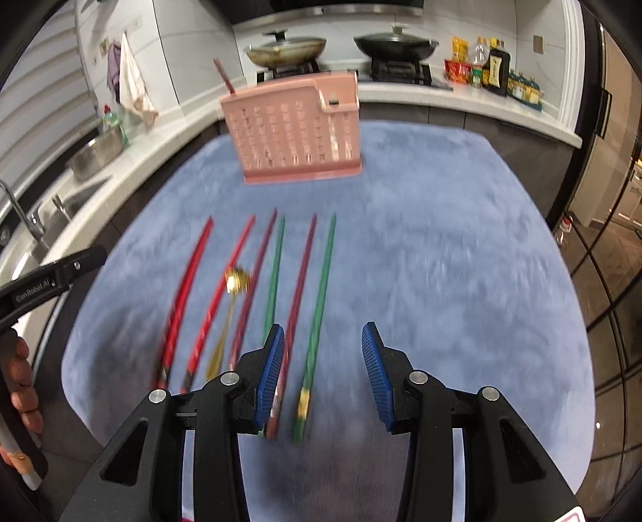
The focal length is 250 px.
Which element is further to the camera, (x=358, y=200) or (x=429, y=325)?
(x=358, y=200)

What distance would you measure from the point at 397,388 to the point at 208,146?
25.53 inches

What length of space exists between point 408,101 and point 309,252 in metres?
0.602

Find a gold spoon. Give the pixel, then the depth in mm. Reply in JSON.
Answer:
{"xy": [236, 279], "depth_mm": 232}

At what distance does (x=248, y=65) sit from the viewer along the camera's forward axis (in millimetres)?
929

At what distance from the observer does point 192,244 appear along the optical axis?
0.294 m

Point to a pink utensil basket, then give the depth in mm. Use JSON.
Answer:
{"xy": [297, 132], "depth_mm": 292}

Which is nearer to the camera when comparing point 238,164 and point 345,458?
point 345,458

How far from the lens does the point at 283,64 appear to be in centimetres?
68.3

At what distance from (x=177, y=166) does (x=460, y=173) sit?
0.653m

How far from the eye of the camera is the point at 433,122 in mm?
598

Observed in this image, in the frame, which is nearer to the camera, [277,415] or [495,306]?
[277,415]

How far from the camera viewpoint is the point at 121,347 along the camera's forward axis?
209 mm

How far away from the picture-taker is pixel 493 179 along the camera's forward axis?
0.315 meters

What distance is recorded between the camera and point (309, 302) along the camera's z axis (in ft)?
0.730

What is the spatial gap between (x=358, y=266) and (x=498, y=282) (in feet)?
0.487

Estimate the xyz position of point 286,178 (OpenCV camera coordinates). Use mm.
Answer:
(-54, -137, 350)

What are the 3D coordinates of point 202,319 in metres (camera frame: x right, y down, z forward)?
(-0.120, 0.049, 0.224)

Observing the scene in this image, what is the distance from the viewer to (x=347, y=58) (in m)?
0.867
